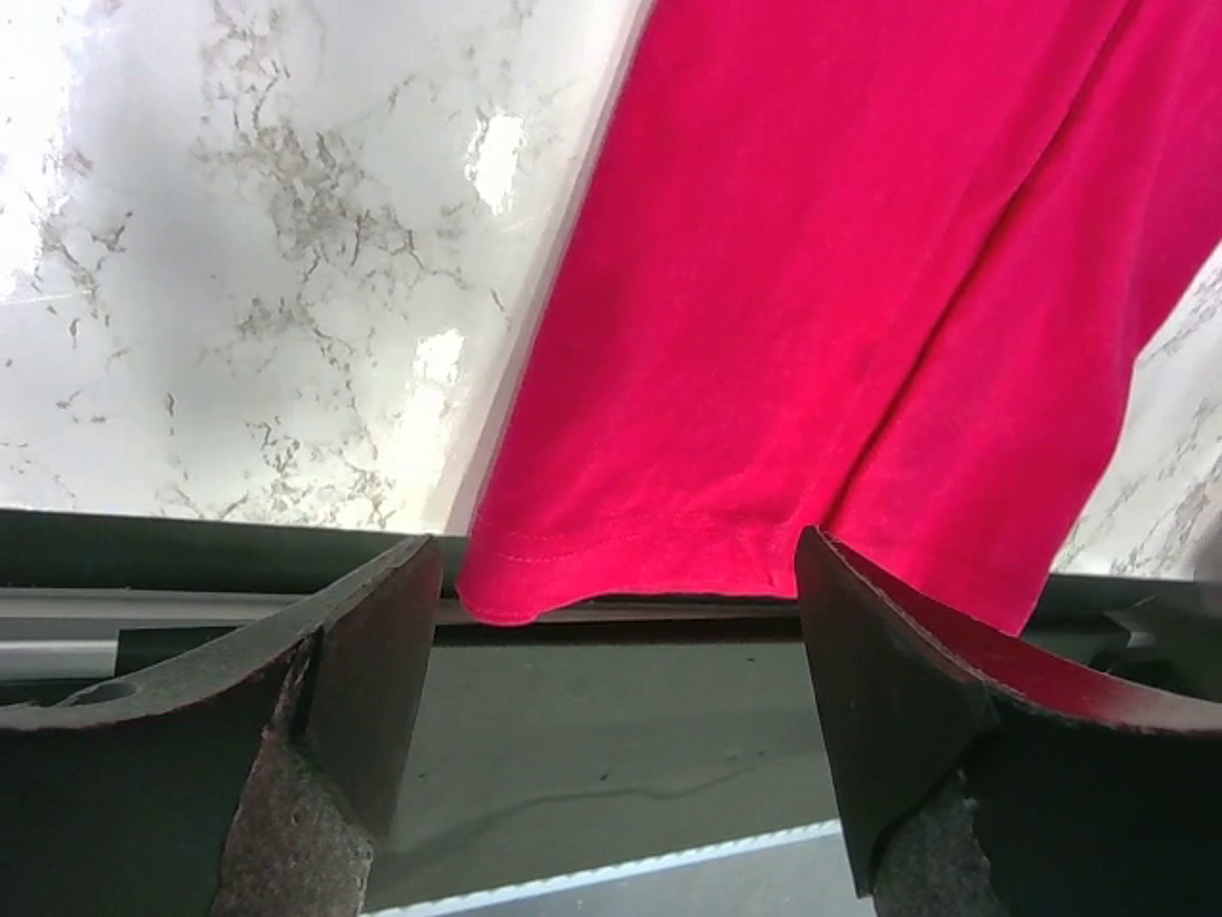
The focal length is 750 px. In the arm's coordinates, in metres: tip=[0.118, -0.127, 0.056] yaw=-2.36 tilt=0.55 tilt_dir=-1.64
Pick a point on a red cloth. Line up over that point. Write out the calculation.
Red cloth: pixel (888, 237)
Going straight down, the gripper lands at: (543, 460)
Error right in the image ≈ 0.104 m
Error up in the image ≈ 0.041 m
Image right, in the arm's axes = (cos(yaw), sin(yaw)) = (cos(-2.36), sin(-2.36)) = (-0.710, -0.704)
Image up, in the arm's axes = (-sin(yaw), cos(yaw)) = (0.704, -0.710)
Move = error right · image right + error up · image up = 0.104 · (-0.710, -0.704) + 0.041 · (0.704, -0.710) = (-0.045, -0.102) m
Target = tip + move = (0.118, -0.127) + (-0.045, -0.102) = (0.073, -0.229) m
Length of the move = √((-0.045)² + (-0.102)²) = 0.111 m
Lined up already (within 0.02 m)? 0.111 ≥ 0.02, so no
